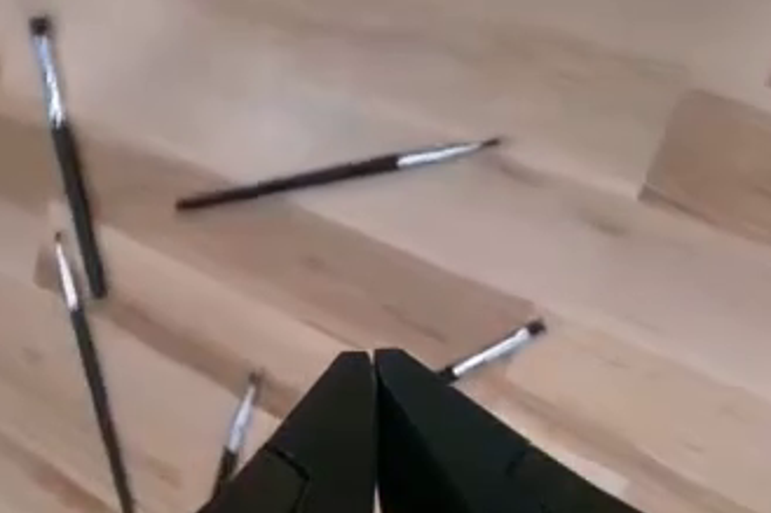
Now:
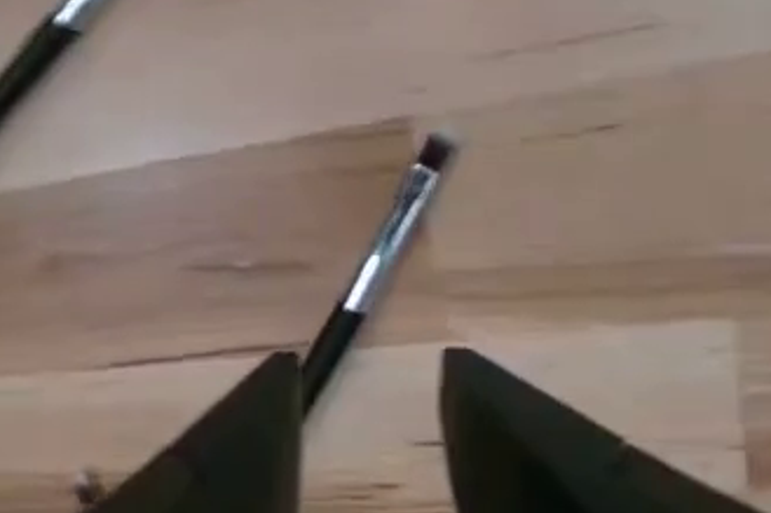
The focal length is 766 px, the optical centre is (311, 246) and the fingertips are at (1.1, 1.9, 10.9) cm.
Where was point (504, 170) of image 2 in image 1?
[562, 354]
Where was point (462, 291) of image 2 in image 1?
[513, 396]
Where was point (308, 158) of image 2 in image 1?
[474, 291]
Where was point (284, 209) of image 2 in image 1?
[446, 306]
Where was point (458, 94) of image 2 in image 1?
[562, 308]
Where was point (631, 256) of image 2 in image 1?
[599, 426]
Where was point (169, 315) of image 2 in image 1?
[353, 319]
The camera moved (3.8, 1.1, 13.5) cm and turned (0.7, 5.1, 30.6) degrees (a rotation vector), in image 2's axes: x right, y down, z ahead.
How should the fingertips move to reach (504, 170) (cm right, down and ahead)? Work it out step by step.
Match in image 1: (562, 354)
Lens distortion: small
With the camera's turn undone = (562, 354) rotated by (-0.7, -5.1, -30.6) degrees = (513, 238)
Shift in y = 238 − 170 = 68 px
Pixels from centre = 238 − 246 = -8 px
Depth = (focal length × move down − pixels from centre × move ahead) / shift = (766 × 1.1 − (-8) × 13.5) / 68 = (842.6 − (-108)) / 68 = 950.6 / 68 = 14.0 cm
Right of the camera = (x − centre x) × depth / focal length = (504 − 311) × 14.0 / 766 = 3.5 cm
Down from the camera = (y − centre y) × depth / focal length = (170 − 246) × 14.0 / 766 = -1.4 cm
Offset = (right, down, depth) − fingertips = (3.5, -1.4, 14.0) − (1.1, 1.9, 10.9) = (2.4, -3.3, 3.1) cm
Between the fingers? no
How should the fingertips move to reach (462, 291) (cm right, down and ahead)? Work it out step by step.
Match in image 1: (513, 396)
Lens distortion: small
With the camera's turn undone = (513, 396) rotated by (-0.7, -5.1, -30.6) degrees = (494, 298)
Shift in x = 494 − 462 = 32 px
Pixels from centre = 494 − 311 = 183 px
Depth = (focal length × move right − pixels from centre × move ahead) / shift = (766 × 3.8 − 183 × 13.5) / 32 = (2910.8 − 2470.5) / 32 = 440.3 / 32 = 13.8 cm
Right of the camera = (x − centre x) × depth / focal length = (462 − 311) × 13.8 / 766 = 2.7 cm
Down from the camera = (y − centre y) × depth / focal length = (291 − 246) × 13.8 / 766 = 0.8 cm
Offset = (right, down, depth) − fingertips = (2.7, 0.8, 13.8) − (1.1, 1.9, 10.9) = (1.6, -1.1, 2.9) cm
Between the fingers? no
